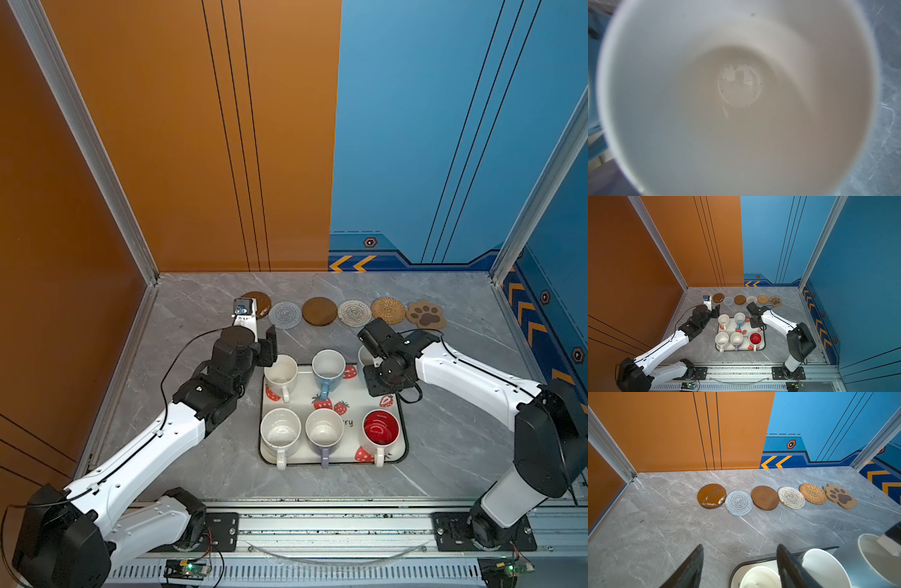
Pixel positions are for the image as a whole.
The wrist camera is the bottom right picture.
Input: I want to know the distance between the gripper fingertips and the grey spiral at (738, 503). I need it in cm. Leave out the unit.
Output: 31.3
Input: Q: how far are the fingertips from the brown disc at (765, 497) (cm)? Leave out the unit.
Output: 34.9
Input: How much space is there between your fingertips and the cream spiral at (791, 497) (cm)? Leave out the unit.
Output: 40.5
